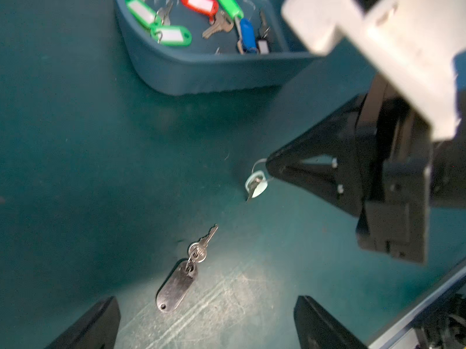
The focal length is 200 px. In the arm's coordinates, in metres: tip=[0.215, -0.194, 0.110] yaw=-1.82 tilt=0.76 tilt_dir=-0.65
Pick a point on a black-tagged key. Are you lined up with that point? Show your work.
Black-tagged key: at (177, 285)
Where the gripper would land, going straight down: (171, 265)
Error right in the image ≈ 0.006 m
Error up in the image ≈ -0.017 m
Image right, in the arm's axes = (cos(yaw), sin(yaw)) = (cos(-1.82), sin(-1.82)) = (-0.247, -0.969)
Image up, in the arm's axes = (-sin(yaw), cos(yaw)) = (0.969, -0.247)
Move = error right × image right + error up × image up = 0.006 × (-0.247, -0.969) + (-0.017) × (0.969, -0.247) = (-0.018, -0.002) m
Target = tip + move = (0.215, -0.194) + (-0.018, -0.002) = (0.197, -0.196) m
Length of the move = √((-0.018)² + (-0.002)²) = 0.018 m
Lined up (within 0.02 m)? 0.018 < 0.02, so yes
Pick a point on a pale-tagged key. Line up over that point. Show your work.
Pale-tagged key: at (256, 184)
Where the gripper would land, going straight down: (171, 265)
Error right in the image ≈ 0.085 m
Error up in the image ≈ 0.075 m
Image right, in the arm's axes = (cos(yaw), sin(yaw)) = (cos(-1.82), sin(-1.82)) = (-0.247, -0.969)
Image up, in the arm's axes = (-sin(yaw), cos(yaw)) = (0.969, -0.247)
Move = error right × image right + error up × image up = 0.085 × (-0.247, -0.969) + 0.075 × (0.969, -0.247) = (0.052, -0.101) m
Target = tip + move = (0.215, -0.194) + (0.052, -0.101) = (0.267, -0.295) m
Length of the move = √(0.052² + (-0.101)²) = 0.114 m
Lined up before the move (within 0.02 m)? 0.114 ≥ 0.02, so no
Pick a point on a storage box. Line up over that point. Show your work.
Storage box: at (202, 72)
Where the gripper would land, going straight down: (171, 265)
Error right in the image ≈ 0.012 m
Error up in the image ≈ 0.157 m
Image right, in the arm's axes = (cos(yaw), sin(yaw)) = (cos(-1.82), sin(-1.82)) = (-0.247, -0.969)
Image up, in the arm's axes = (-sin(yaw), cos(yaw)) = (0.969, -0.247)
Move = error right × image right + error up × image up = 0.012 × (-0.247, -0.969) + 0.157 × (0.969, -0.247) = (0.149, -0.050) m
Target = tip + move = (0.215, -0.194) + (0.149, -0.050) = (0.364, -0.244) m
Length of the move = √(0.149² + (-0.050)²) = 0.157 m
Lined up before the move (within 0.02 m)? 0.157 ≥ 0.02, so no
